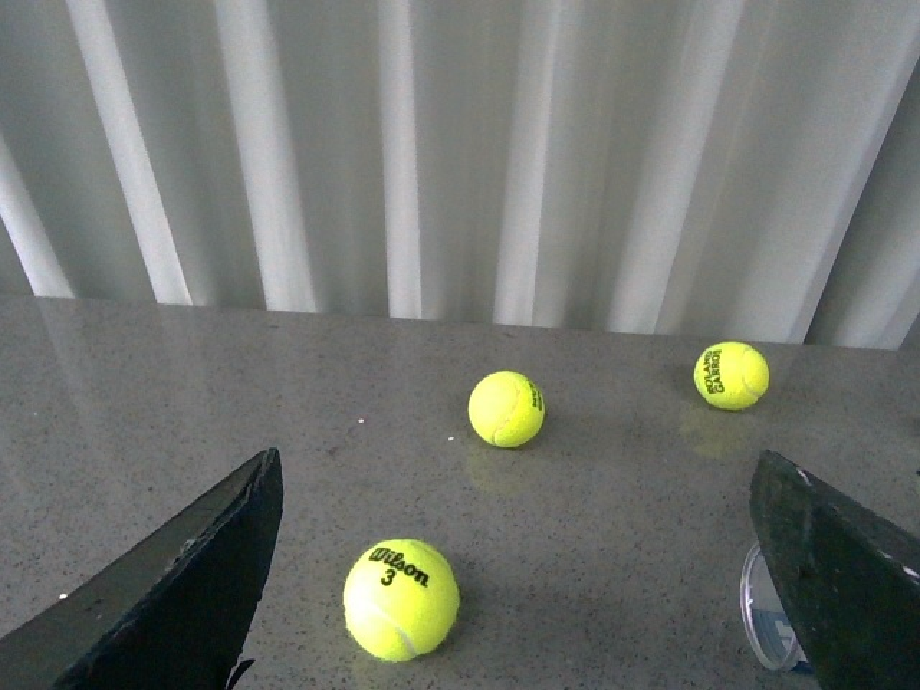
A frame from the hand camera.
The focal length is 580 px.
How far up or down in the gripper frame must the TCP shift to be aligned with the yellow ball at pixel (400, 595)? Answer in inches. Tell me briefly.
Moving 8.3 inches down aligns it.

State whether the yellow ball at pixel (400, 595) appears left or right of the gripper. Tell me briefly.
I'd say left.

How far does the hand have to reach forward to get level with the yellow ball at pixel (400, 595)? Answer in inches. Tell me briefly.
About 5.3 inches, forward only.

